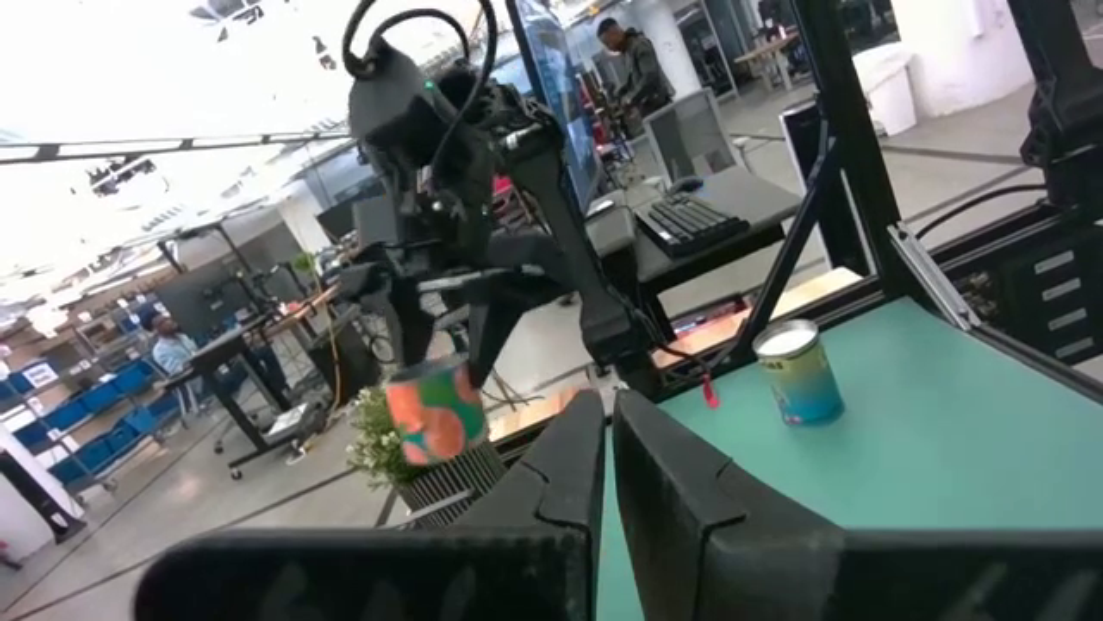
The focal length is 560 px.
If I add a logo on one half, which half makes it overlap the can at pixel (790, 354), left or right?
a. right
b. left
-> a. right
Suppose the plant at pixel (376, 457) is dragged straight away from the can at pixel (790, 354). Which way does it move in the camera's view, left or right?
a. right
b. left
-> b. left
